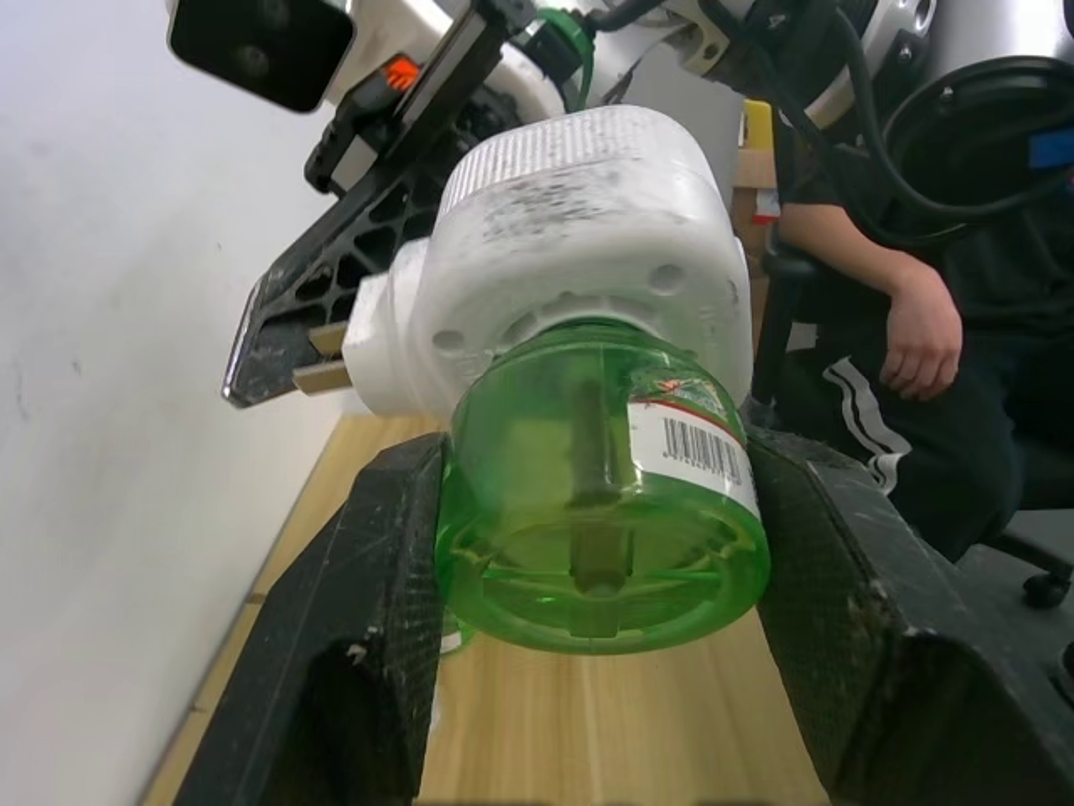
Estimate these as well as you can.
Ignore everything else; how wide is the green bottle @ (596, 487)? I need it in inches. I'd put it at 1.5 in.
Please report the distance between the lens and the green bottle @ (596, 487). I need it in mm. About 68 mm from the camera.
